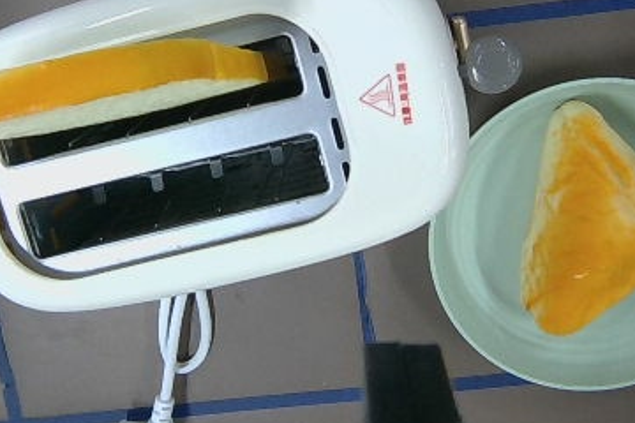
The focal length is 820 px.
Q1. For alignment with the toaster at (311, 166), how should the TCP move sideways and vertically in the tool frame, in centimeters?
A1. Left 2.5 cm; up 0.6 cm.

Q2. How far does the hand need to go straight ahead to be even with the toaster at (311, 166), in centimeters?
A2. 19.5 cm.

